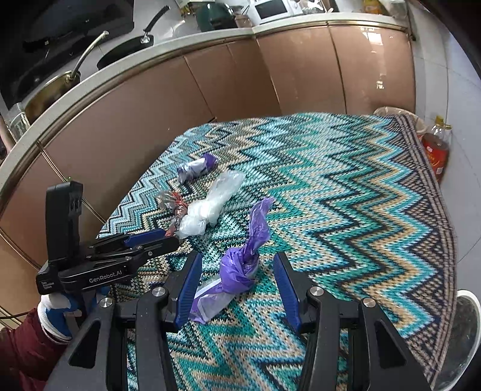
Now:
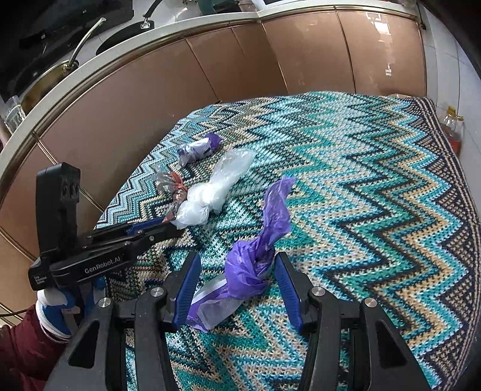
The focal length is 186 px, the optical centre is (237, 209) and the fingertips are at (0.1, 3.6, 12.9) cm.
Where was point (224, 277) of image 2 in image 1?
[219, 276]
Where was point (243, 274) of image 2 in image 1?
[234, 273]
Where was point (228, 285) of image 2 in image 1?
[222, 282]
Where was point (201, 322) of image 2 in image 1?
[200, 314]
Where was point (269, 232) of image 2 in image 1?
[253, 240]
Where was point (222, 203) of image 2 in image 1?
[217, 217]
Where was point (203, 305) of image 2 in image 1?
[202, 299]
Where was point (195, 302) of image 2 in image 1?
[195, 298]
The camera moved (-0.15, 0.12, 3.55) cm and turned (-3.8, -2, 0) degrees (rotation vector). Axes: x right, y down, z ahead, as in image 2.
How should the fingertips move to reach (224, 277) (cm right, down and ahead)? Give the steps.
In image 1: (219, 276)
Lens distortion: too large to triangulate
Depth by eye ≈ 13.0 cm
Right of the camera ≈ -1.0 cm
Down from the camera ≈ 5.0 cm
Offset = (right, down, depth) - fingertips = (-1.0, 5.0, 13.0) - (0.1, 3.6, 12.9) = (-1.1, 1.4, 0.1) cm
Between the fingers? maybe
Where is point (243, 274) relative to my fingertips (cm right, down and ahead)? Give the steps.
In image 1: (234, 273)
Lens distortion: too large to triangulate
Depth by eye ≈ 11.4 cm
Right of the camera = (x - centre x) * depth / focal length = (243 - 237) * 11.4 / 186 = 0.4 cm
Down from the camera = (y - centre y) * depth / focal length = (274 - 209) * 11.4 / 186 = 4.0 cm
Offset = (right, down, depth) - fingertips = (0.4, 4.0, 11.4) - (0.1, 3.6, 12.9) = (0.3, 0.4, -1.5) cm
Between the fingers? yes
